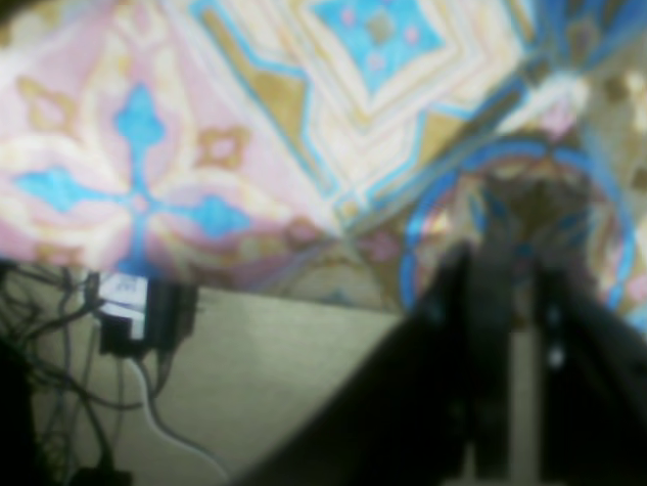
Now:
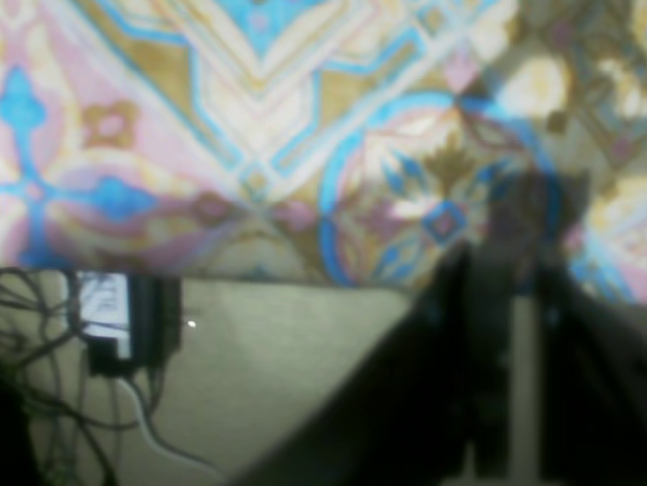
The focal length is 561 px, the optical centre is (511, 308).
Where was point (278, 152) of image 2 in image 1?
[374, 185]
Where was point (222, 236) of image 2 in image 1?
[307, 260]
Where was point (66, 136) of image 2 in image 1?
[180, 155]
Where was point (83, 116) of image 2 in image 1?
[199, 137]
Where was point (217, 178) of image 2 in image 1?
[312, 205]
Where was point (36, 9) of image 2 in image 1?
[167, 31]
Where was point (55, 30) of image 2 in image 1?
[184, 53]
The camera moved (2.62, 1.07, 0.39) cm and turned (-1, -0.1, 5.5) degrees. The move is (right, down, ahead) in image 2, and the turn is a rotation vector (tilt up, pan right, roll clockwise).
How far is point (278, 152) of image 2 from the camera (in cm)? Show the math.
In image 1: (374, 185)
Lens distortion: small
With the camera's turn undone = (374, 185) rotated by (1, 0.1, -5.5) degrees = (363, 188)
Parallax in x = 363 - 278 = 85 px
Pixels from centre = 363 - 511 = -148 px
Depth = (focal length * move right - pixels from centre * move ahead) / parallax = (561 * 2.62 - (-148) * 0.39) / 85 = (1469.82 - (-57.72)) / 85 = 1527.54 / 85 = 18.0 cm
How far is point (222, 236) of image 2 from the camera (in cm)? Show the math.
In image 1: (307, 260)
Lens distortion: small
With the camera's turn undone = (307, 260) rotated by (1, 0.1, -5.5) degrees = (304, 270)
Parallax in x = 304 - 222 = 82 px
Pixels from centre = 304 - 511 = -207 px
Depth = (focal length * move right - pixels from centre * move ahead) / parallax = (561 * 2.62 - (-207) * 0.39) / 82 = (1469.82 - (-80.73)) / 82 = 1550.55 / 82 = 18.9 cm
